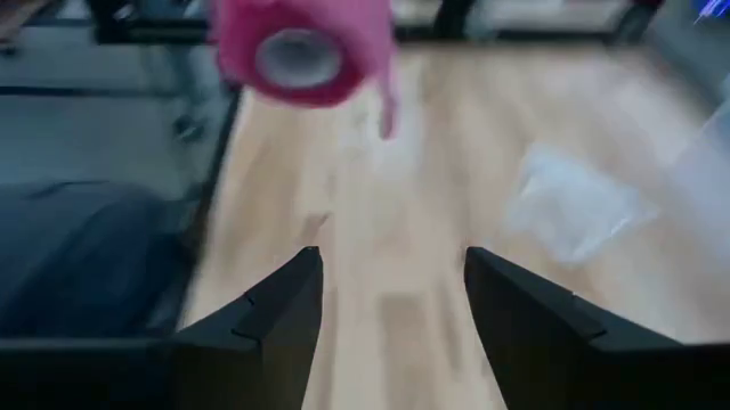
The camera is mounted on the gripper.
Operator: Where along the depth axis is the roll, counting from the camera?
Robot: 0.106 m
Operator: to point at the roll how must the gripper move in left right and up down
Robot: 0.028 m to the left, 0.060 m up
